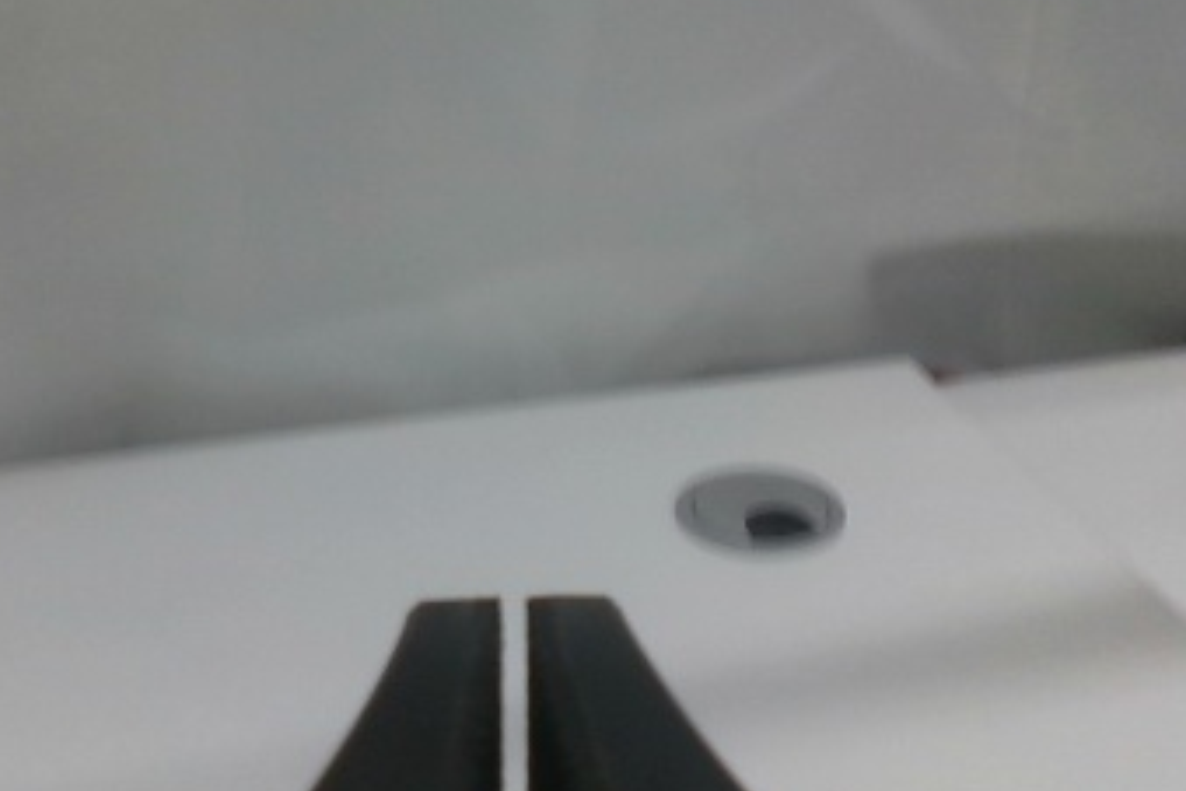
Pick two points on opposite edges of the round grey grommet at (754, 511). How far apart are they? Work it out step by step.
True size ≈ 5.7 cm
Endpoints: (676, 511), (844, 511)
Size in pixels = 844 - 676 = 168 px
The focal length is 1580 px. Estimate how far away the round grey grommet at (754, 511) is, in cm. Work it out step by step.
Depth = focal length * true size / size in pixels = 1580 * 5.7 / 168 = 53.6 cm
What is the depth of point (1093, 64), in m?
0.68
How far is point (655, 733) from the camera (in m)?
0.09
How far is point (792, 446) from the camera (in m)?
0.58
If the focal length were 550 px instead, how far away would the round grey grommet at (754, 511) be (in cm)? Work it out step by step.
Depth = focal length * true size / size in pixels = 550 * 5.7 / 168 = 18.7 cm
